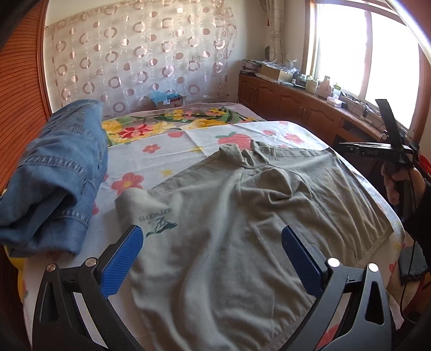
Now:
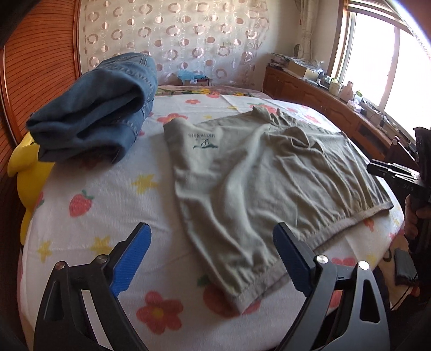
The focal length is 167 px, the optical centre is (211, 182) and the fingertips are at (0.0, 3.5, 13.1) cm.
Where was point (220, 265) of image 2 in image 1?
out of view
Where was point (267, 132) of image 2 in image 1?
[238, 185]
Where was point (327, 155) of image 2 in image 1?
[315, 193]
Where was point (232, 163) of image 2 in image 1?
[193, 253]
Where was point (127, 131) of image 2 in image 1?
[73, 226]
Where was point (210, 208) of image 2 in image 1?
[170, 318]
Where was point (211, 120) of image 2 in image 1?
[169, 179]
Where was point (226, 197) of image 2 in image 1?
[186, 307]
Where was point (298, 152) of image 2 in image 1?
[278, 209]
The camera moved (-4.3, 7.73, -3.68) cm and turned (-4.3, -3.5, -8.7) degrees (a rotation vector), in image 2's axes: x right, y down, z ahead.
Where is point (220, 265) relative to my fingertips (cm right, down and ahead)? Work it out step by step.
Match in image 1: out of view, so can't triangulate
Estimated depth ≈ 10.8 cm
Right of the camera ≈ 0.7 cm
Down from the camera ≈ 5.9 cm
From the fingertips = (right, down, depth) - fingertips = (0.7, 5.9, 10.8) - (0.0, 3.5, 13.1) = (0.7, 2.4, -2.3) cm
Would closing now pinch that exact spot? maybe
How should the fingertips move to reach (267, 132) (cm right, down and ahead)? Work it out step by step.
Match in image 1: (238, 185)
Lens distortion: too large to triangulate
Estimated depth ≈ 25.5 cm
Right of the camera ≈ 9.3 cm
Down from the camera ≈ -8.1 cm
From the fingertips = (right, down, depth) - fingertips = (9.3, -8.1, 25.5) - (0.0, 3.5, 13.1) = (9.3, -11.6, 12.4) cm
Would closing now pinch that exact spot? no
